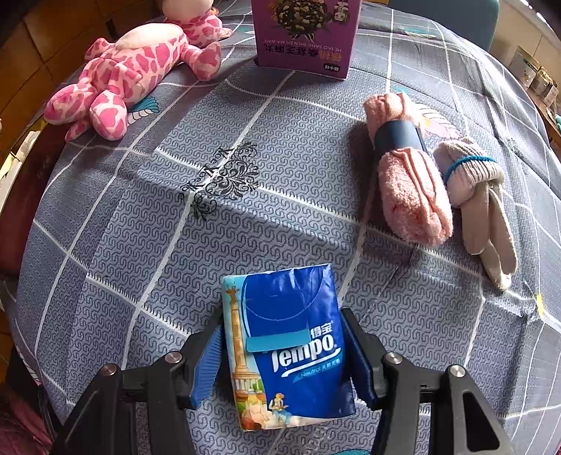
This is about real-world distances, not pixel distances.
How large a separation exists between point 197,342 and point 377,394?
2.80 inches

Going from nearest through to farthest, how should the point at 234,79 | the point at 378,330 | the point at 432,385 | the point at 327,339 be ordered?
the point at 432,385
the point at 327,339
the point at 378,330
the point at 234,79

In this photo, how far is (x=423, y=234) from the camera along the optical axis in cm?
10.8

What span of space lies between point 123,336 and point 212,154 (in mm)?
138

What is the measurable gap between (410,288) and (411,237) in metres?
0.03

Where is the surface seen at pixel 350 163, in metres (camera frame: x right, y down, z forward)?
(0.050, -0.048, 0.159)

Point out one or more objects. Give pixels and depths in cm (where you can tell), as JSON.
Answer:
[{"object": "blue Tempo tissue pack", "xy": [288, 349], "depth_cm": 8.5}, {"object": "grey checked bedspread", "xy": [197, 177], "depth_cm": 15.1}, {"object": "rolled pink towel", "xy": [408, 169], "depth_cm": 11.2}, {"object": "purple carton", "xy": [307, 30]}, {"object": "pink spotted plush toy", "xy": [126, 71]}]

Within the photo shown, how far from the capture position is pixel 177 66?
0.23 m

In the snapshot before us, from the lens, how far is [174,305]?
0.373 feet

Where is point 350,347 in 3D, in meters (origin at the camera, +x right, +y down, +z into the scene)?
(0.030, 0.050, 0.085)

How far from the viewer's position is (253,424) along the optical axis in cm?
7.0

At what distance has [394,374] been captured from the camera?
0.197 feet

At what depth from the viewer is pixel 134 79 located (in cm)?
16.2

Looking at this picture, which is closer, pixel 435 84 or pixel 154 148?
pixel 154 148

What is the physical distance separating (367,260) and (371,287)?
0.053 feet

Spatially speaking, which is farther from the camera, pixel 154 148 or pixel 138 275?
pixel 154 148

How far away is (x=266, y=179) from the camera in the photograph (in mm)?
152

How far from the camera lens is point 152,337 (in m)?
0.10
